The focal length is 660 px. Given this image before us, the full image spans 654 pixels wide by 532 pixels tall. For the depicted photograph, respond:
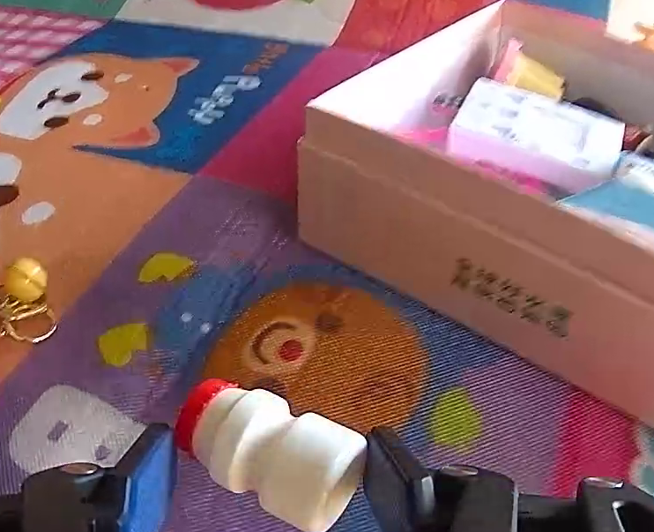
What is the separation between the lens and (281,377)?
24.1 centimetres

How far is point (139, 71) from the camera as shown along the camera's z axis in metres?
0.438

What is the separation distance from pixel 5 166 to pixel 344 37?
27.2cm

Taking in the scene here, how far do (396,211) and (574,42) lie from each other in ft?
0.648

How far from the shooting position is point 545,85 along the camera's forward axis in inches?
13.71

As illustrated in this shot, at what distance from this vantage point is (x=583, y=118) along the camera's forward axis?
0.985 ft

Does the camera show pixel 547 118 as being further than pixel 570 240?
Yes

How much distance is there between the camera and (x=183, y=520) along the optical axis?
19.3cm

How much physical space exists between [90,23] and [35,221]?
0.955 ft

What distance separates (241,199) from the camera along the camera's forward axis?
32.1 centimetres

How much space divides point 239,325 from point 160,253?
0.058m

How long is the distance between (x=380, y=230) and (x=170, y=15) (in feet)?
1.175

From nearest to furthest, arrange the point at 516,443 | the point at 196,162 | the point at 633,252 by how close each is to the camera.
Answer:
1. the point at 633,252
2. the point at 516,443
3. the point at 196,162

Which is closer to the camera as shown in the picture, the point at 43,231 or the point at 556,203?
the point at 556,203

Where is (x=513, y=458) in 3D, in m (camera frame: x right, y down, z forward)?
(0.066, 0.066, 0.217)

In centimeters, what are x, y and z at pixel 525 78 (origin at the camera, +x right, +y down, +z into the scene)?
(11.2, -10.4, 34.6)

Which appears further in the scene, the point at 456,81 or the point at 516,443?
the point at 456,81

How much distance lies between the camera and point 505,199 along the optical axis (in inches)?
8.76

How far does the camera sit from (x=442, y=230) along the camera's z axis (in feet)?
0.795

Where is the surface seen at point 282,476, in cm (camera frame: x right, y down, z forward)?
(-0.8, 4.1, 12.2)

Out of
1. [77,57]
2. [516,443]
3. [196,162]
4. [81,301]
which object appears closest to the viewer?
[516,443]

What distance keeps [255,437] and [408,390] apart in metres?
0.121

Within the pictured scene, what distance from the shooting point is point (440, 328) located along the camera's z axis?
0.859ft
